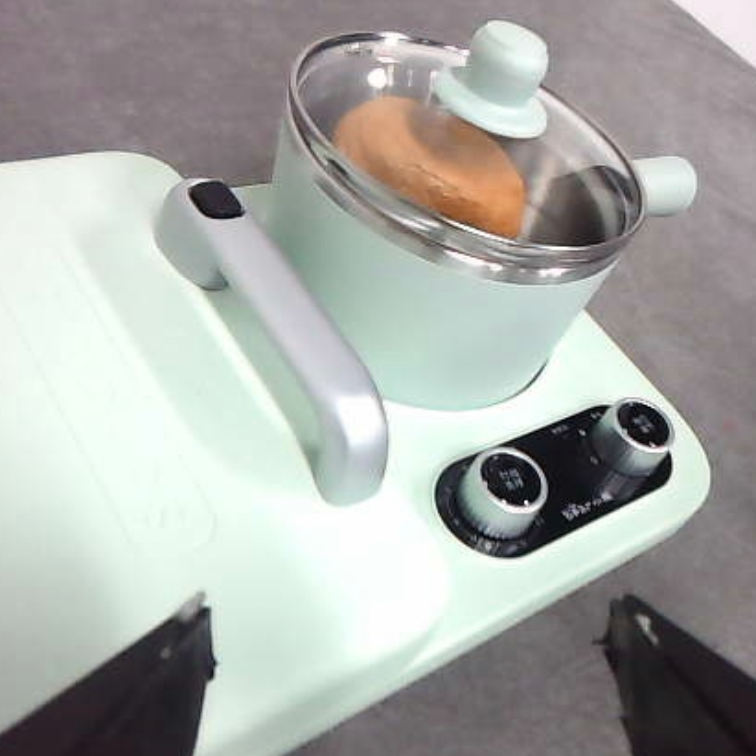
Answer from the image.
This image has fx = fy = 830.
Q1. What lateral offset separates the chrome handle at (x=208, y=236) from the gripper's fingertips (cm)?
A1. left: 7

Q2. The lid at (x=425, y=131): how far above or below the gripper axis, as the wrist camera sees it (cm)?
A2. up: 6

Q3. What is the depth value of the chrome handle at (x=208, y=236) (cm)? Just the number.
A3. 30

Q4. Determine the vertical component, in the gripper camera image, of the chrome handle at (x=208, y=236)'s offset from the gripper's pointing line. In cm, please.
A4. up: 3

